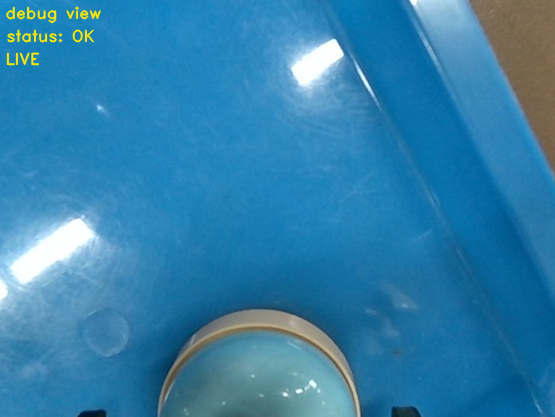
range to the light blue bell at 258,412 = 0.124 m
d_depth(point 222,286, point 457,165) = 0.023 m
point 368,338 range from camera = 0.159 m
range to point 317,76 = 0.151 m
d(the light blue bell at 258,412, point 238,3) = 0.119 m
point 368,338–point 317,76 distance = 0.086 m
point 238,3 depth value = 0.150 m
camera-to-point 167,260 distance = 0.157 m
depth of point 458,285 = 0.156 m
